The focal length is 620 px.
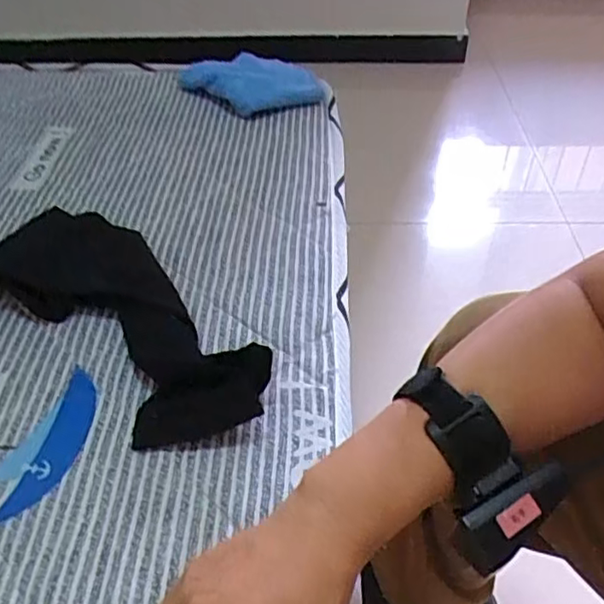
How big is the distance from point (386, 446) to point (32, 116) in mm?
622

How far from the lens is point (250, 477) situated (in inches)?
15.14

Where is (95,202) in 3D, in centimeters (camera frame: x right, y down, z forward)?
(-20.2, -9.7, 60.3)

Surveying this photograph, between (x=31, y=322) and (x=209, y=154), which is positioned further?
(x=209, y=154)

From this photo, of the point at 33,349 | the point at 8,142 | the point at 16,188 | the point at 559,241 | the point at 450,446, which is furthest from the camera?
the point at 559,241

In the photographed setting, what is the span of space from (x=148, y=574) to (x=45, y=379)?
6.62 inches

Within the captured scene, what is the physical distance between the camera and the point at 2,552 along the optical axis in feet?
1.166

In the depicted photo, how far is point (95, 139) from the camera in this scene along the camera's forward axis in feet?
2.254

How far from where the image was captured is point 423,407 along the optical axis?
12.86 inches

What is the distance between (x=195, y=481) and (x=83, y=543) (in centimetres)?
7.2

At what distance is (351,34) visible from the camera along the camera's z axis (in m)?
2.152

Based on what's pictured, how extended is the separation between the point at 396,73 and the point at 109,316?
2.021 m

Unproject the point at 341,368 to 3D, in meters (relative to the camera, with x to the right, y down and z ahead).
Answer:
(0.029, 0.048, 0.445)

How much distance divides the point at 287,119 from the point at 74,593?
540mm

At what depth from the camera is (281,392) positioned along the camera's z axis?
0.425 meters

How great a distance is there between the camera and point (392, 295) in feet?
5.112

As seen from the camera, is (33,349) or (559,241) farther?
(559,241)

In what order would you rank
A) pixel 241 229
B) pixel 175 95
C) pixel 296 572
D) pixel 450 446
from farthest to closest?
pixel 175 95 → pixel 241 229 → pixel 450 446 → pixel 296 572

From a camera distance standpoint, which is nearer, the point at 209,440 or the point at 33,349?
the point at 209,440

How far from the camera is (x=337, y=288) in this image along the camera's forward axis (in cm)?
51.2

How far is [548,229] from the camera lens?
1.346 meters

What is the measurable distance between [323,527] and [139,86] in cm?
64.9

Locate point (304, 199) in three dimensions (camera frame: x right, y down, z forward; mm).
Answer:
(3, -98, 587)
